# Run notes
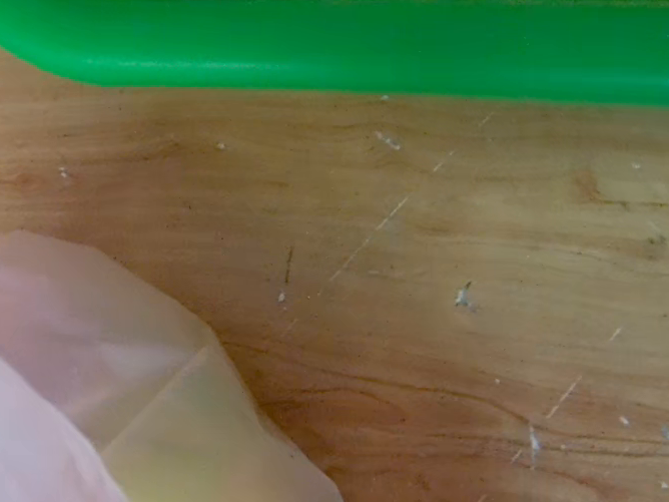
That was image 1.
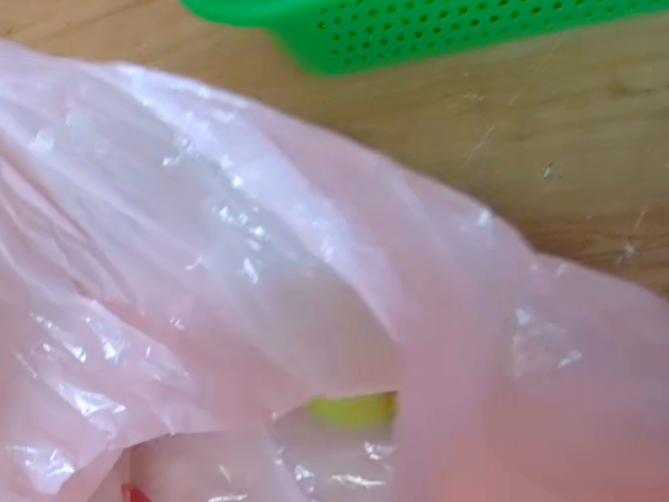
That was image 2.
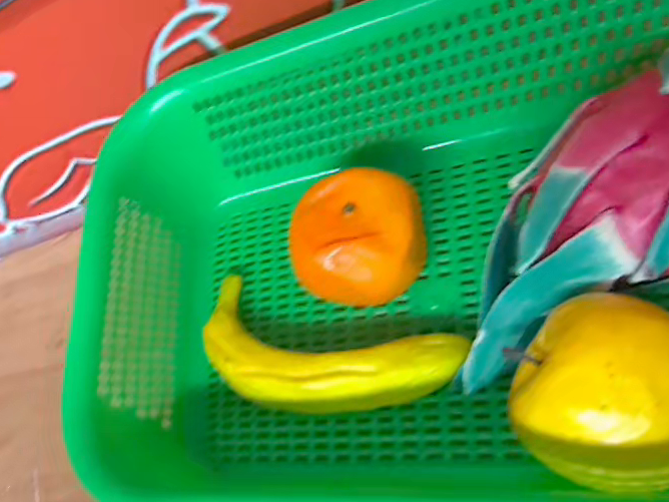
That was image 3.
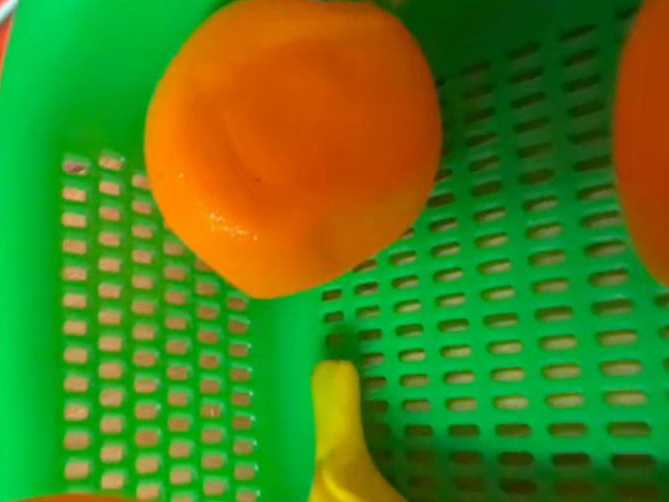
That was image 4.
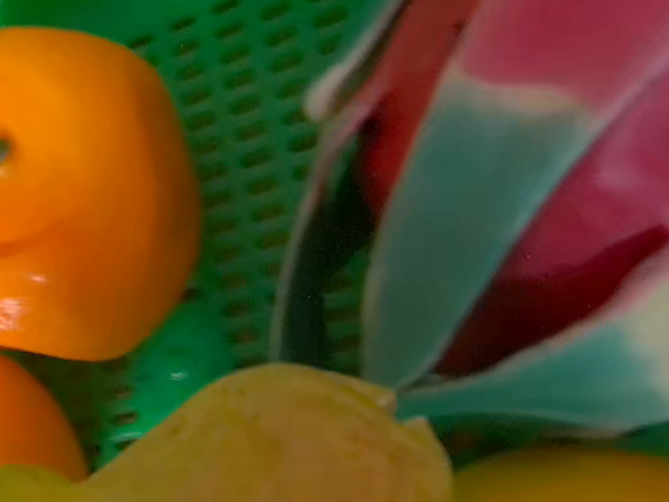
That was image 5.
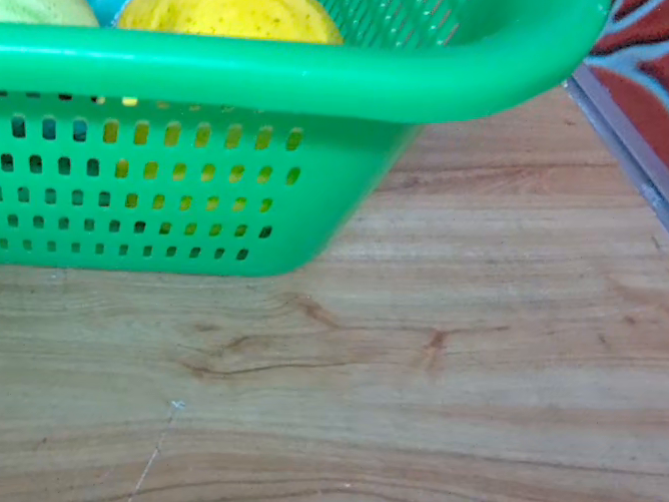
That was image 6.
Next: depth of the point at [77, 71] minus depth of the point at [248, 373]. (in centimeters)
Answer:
-7.2
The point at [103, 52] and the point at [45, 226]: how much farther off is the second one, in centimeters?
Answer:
5.2
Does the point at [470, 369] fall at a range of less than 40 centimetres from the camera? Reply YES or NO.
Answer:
YES
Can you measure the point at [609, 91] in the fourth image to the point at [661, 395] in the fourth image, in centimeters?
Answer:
6.9
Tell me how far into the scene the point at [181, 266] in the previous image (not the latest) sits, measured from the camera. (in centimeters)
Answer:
15.3
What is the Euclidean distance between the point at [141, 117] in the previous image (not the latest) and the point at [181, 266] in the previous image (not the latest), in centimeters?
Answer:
3.2
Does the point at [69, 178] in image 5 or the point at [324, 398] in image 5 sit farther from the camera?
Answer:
point at [69, 178] in image 5
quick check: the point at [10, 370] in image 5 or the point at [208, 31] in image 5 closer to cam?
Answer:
point at [10, 370] in image 5
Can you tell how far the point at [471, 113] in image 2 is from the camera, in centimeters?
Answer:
36.3
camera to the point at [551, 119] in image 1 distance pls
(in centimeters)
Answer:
23.0
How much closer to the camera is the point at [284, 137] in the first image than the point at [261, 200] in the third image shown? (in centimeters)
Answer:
26.9
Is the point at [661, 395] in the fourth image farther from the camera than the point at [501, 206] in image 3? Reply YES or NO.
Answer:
NO
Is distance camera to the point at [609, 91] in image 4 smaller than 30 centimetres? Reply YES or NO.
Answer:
YES
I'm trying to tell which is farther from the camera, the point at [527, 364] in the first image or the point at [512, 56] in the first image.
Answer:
point at [527, 364] in the first image
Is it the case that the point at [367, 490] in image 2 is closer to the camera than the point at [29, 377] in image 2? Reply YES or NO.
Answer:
NO
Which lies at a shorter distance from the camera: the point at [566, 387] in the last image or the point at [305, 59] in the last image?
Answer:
point at [305, 59] in the last image
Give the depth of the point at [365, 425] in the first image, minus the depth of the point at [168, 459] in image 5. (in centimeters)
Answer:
14.6
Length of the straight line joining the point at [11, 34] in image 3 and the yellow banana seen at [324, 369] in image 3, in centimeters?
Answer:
28.9
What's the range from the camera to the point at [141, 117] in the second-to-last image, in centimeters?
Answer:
14.2
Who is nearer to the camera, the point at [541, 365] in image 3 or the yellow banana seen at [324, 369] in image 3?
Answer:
point at [541, 365] in image 3
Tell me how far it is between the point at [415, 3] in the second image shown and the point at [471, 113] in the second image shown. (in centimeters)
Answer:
6.2
